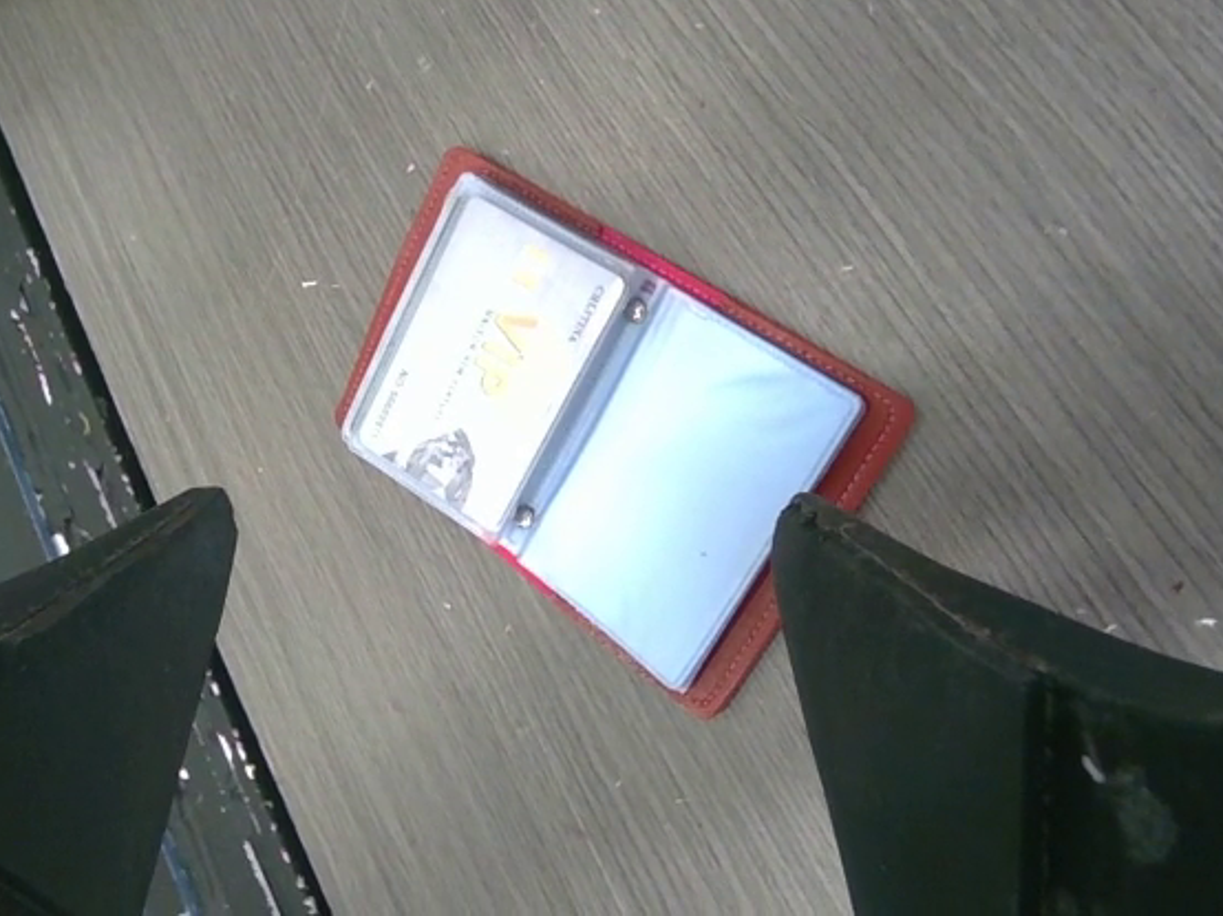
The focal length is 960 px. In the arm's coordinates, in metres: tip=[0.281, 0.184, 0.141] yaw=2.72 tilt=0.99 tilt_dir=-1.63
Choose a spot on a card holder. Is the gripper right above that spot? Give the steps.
Card holder: pixel (716, 418)
Going straight down, the gripper lands at: (719, 475)
Offset right in the image ~ -0.002 m
Offset up in the image ~ 0.016 m
Image right, in the arm's axes = (cos(yaw), sin(yaw)) = (cos(2.72), sin(2.72)) = (-0.912, 0.409)
Image up, in the arm's axes = (-sin(yaw), cos(yaw)) = (-0.409, -0.912)
Move = offset right * image right + offset up * image up = -0.002 * (-0.912, 0.409) + 0.016 * (-0.409, -0.912) = (-0.005, -0.015) m
New position = tip + move = (0.281, 0.184) + (-0.005, -0.015) = (0.276, 0.169) m
Distance to move = sqrt((-0.005)**2 + (-0.015)**2) = 0.016 m
Lined up (within 0.02 m)? 0.016 < 0.02, so yes
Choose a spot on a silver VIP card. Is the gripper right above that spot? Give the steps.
Silver VIP card: pixel (502, 318)
Going straight down, the gripper lands at: (719, 475)
Offset right in the image ~ -0.063 m
Offset up in the image ~ 0.044 m
Image right, in the arm's axes = (cos(yaw), sin(yaw)) = (cos(2.72), sin(2.72)) = (-0.912, 0.409)
Image up, in the arm's axes = (-sin(yaw), cos(yaw)) = (-0.409, -0.912)
Move = offset right * image right + offset up * image up = -0.063 * (-0.912, 0.409) + 0.044 * (-0.409, -0.912) = (0.039, -0.066) m
New position = tip + move = (0.281, 0.184) + (0.039, -0.066) = (0.320, 0.118) m
Distance to move = sqrt(0.039**2 + (-0.066)**2) = 0.077 m
Lined up (within 0.02 m)? 0.077 >= 0.02, so no
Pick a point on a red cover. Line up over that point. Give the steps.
Red cover: pixel (886, 420)
Going straight down, the gripper lands at: (719, 475)
Offset right in the image ~ 0.041 m
Offset up in the image ~ 0.015 m
Image right, in the arm's axes = (cos(yaw), sin(yaw)) = (cos(2.72), sin(2.72)) = (-0.912, 0.409)
Image up, in the arm's axes = (-sin(yaw), cos(yaw)) = (-0.409, -0.912)
Move = offset right * image right + offset up * image up = 0.041 * (-0.912, 0.409) + 0.015 * (-0.409, -0.912) = (-0.044, 0.003) m
New position = tip + move = (0.281, 0.184) + (-0.044, 0.003) = (0.237, 0.187) m
Distance to move = sqrt((-0.044)**2 + 0.003**2) = 0.044 m
Lined up to begin with (within 0.02 m)? 0.044 >= 0.02, so no
